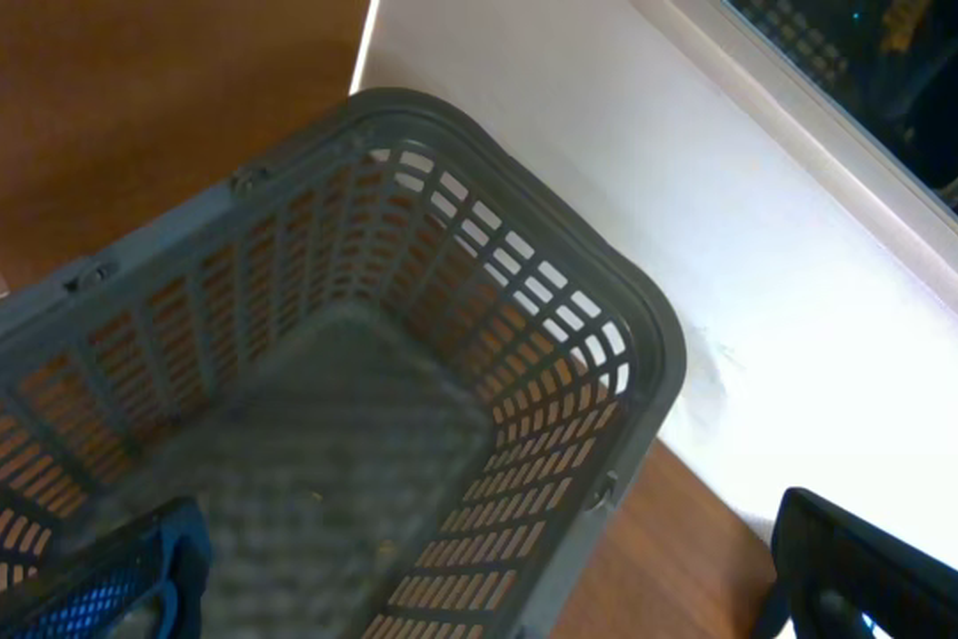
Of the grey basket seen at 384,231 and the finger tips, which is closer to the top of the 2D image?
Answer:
The grey basket seen at 384,231.
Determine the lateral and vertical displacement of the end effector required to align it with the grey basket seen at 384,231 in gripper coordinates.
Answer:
Left by 10.1cm; down by 8.4cm.
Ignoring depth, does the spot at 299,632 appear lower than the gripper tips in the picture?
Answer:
Yes.
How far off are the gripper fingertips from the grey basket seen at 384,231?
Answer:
44.9cm.
